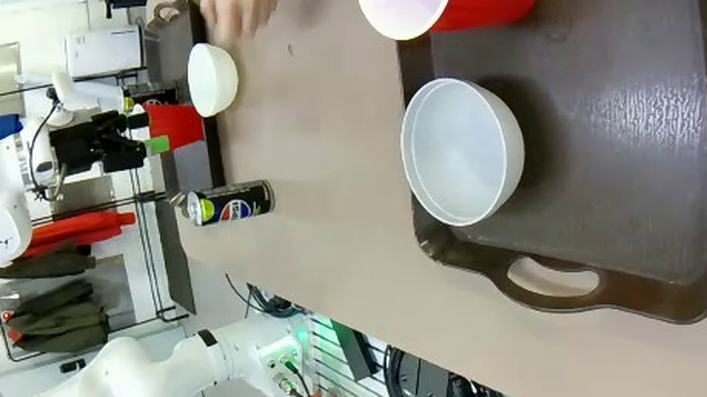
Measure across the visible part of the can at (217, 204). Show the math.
Real span: about 12.6 cm
Endpoints: (186, 210), (271, 195)
Span in the image = sqrt((271 - 186)^2 + (210 - 195)^2) = 86 px
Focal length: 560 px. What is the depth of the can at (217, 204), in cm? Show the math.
Distance from the camera = focal length * real span / span in the image = 560 * 12.6 / 86 = 82.0 cm
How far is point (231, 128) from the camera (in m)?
0.869
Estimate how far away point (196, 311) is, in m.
4.180
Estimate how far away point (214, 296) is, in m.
3.757
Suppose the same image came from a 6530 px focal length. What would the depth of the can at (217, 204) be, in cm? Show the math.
Distance from the camera = focal length * real span / span in the image = 6530 * 12.6 / 86 = 956.7 cm
